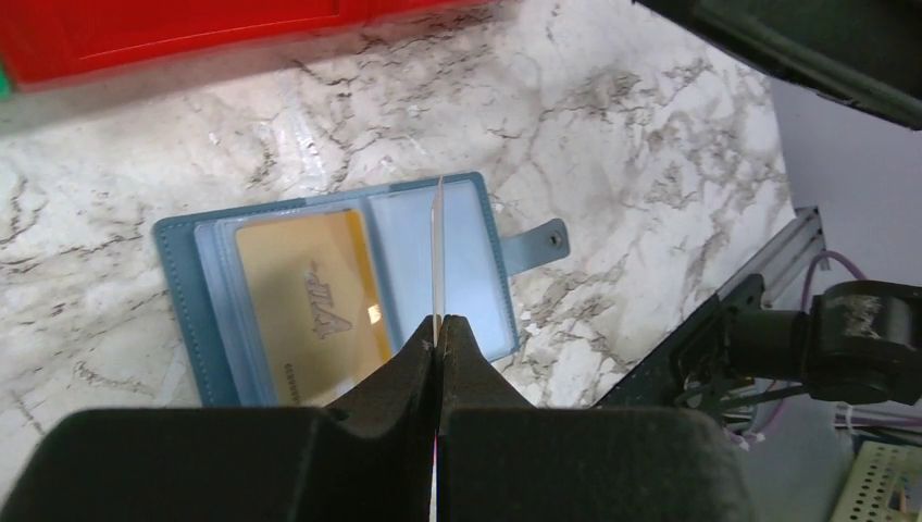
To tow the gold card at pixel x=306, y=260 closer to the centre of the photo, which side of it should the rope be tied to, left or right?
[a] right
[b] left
a
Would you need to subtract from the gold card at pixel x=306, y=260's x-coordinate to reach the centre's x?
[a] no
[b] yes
a
